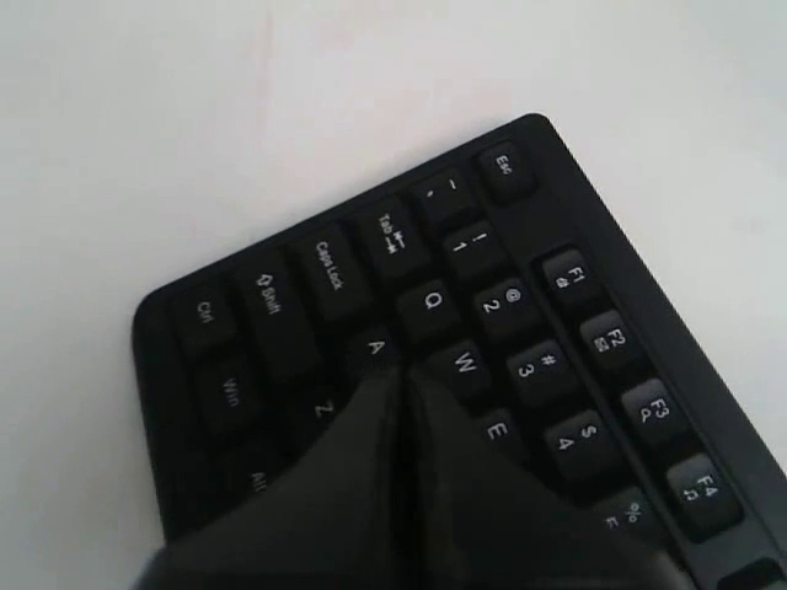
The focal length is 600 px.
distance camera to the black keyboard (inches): 7
